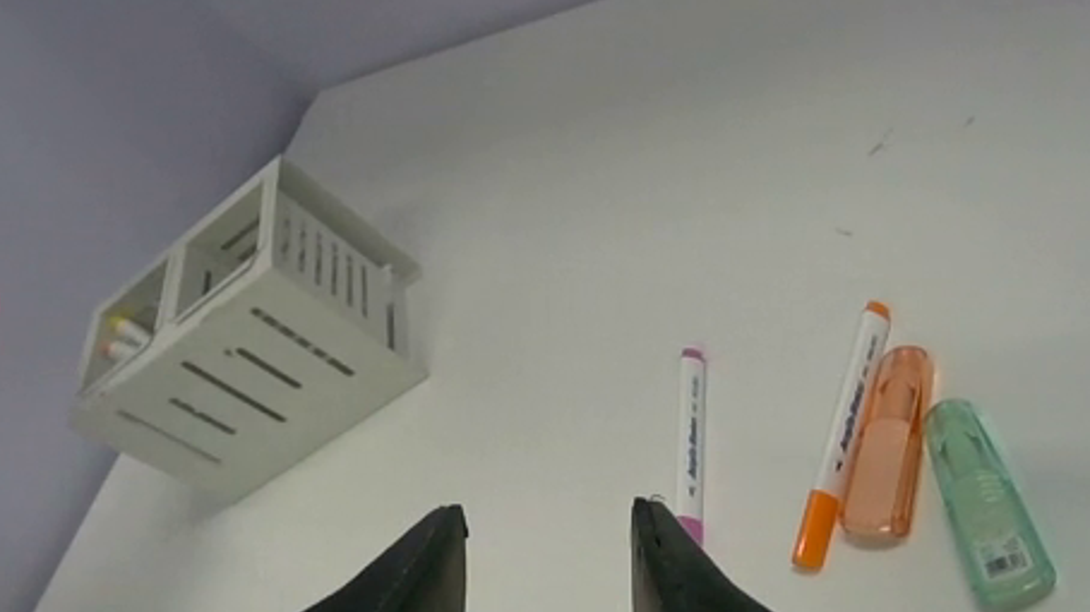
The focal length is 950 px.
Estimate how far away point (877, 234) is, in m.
0.44
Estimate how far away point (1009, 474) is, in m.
0.35
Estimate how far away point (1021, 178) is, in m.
0.41
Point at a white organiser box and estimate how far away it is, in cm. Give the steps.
Position in the image: (265, 382)
Edge pixels: (134, 457), (382, 238)
Size in pixels = sqrt((382 - 134)^2 + (457 - 238)^2) = 331 px
True size: about 21.6 cm
Depth = focal length * true size / size in pixels = 950 * 21.6 / 331 = 62.0 cm
